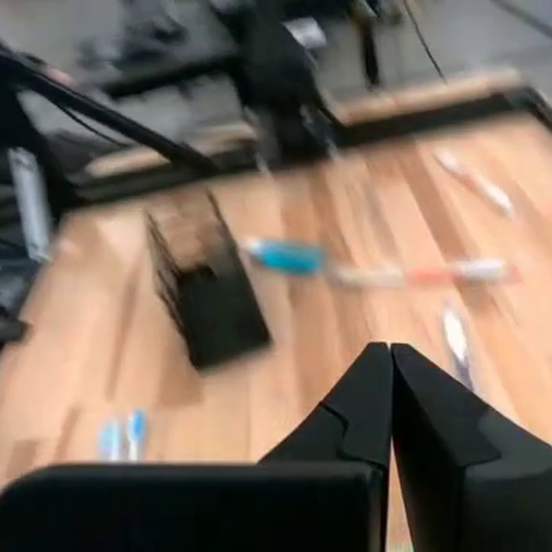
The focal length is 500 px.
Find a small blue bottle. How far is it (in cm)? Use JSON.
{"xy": [282, 255], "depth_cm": 57.8}
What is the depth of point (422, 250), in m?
0.565
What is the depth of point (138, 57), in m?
1.028
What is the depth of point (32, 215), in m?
0.669
